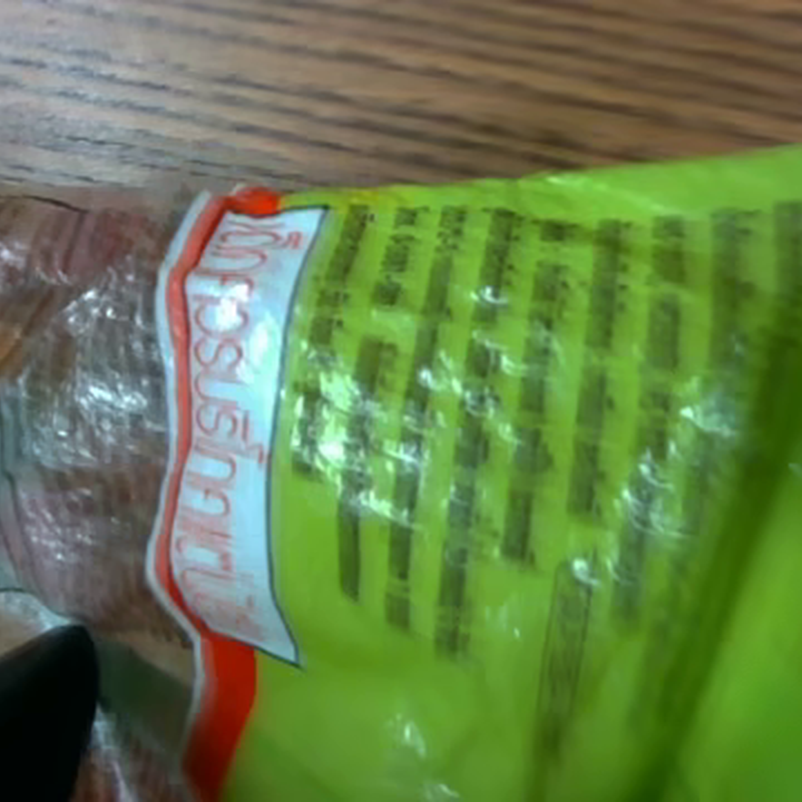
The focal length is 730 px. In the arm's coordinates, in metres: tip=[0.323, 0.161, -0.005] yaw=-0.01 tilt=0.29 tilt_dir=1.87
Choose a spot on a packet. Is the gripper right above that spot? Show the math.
Packet: at (466, 466)
Going straight down, the gripper lands at: (441, 664)
Gap right in the image ~ 0.004 m
Gap up in the image ~ 0.029 m
Image right, in the arm's axes = (cos(yaw), sin(yaw)) = (cos(-0.01), sin(-0.01)) = (1.000, -0.010)
Image up, in the arm's axes = (-sin(yaw), cos(yaw)) = (0.010, 1.000)
Move = gap right * image right + gap up * image up = 0.004 * (1.000, -0.010) + 0.029 * (0.010, 1.000) = (0.004, 0.029) m
New position = tip + move = (0.323, 0.161) + (0.004, 0.029) = (0.327, 0.190) m
Length of the move = sqrt(0.004**2 + 0.029**2) = 0.029 m
Lined up (within 0.02 m)? 0.029 >= 0.02, so no
